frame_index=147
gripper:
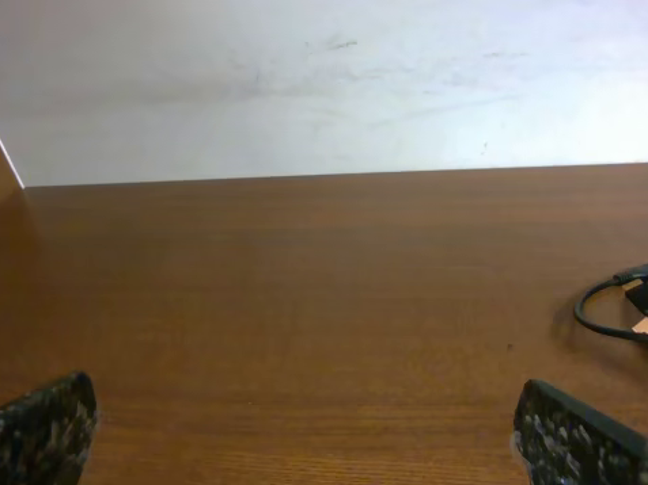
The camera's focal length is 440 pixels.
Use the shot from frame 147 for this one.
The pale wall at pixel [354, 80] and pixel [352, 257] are 9.9 inches apart.
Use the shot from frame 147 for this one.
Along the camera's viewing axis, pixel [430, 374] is 12.4 inches out.
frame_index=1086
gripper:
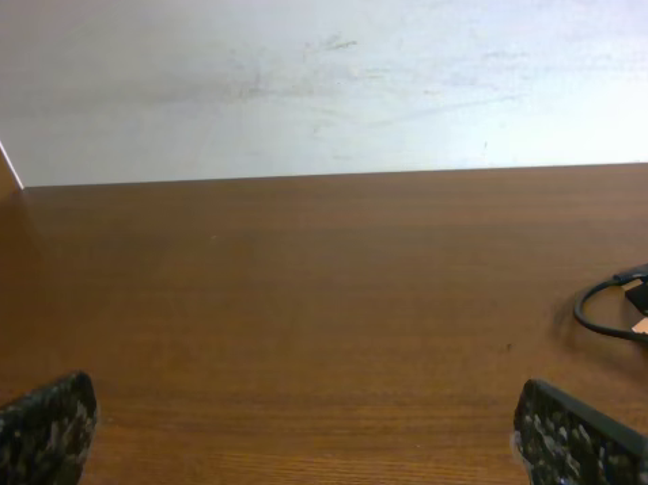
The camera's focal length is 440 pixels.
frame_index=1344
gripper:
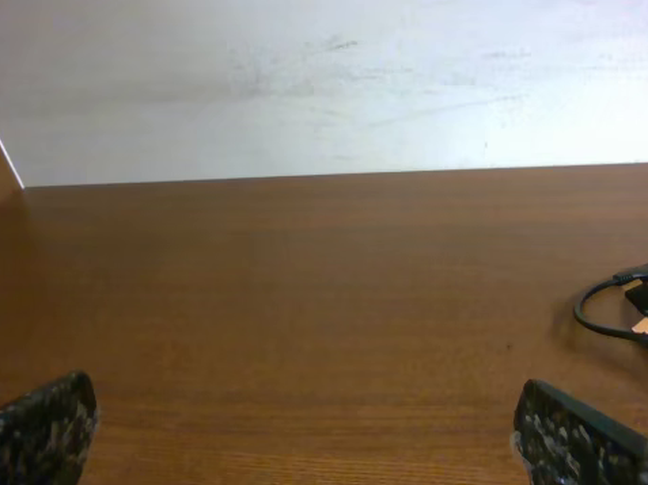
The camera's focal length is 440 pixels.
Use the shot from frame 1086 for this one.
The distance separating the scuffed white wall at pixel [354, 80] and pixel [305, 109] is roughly 2.9 inches.
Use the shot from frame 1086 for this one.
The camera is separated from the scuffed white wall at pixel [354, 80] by 22.3 inches.
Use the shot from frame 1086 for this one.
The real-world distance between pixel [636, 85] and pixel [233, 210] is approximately 20.5 inches.
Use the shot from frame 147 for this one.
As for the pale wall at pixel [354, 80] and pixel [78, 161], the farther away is pixel [78, 161].
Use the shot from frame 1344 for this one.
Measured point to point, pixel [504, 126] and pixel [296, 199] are 11.3 inches apart.
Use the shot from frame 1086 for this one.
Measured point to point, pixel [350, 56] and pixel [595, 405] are 17.9 inches apart.
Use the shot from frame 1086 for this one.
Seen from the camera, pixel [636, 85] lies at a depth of 21.2 inches.
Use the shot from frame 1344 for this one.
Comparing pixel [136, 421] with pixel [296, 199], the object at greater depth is pixel [296, 199].
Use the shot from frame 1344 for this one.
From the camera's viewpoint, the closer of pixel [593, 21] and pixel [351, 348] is pixel [351, 348].
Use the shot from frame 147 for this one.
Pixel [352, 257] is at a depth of 17.8 inches.
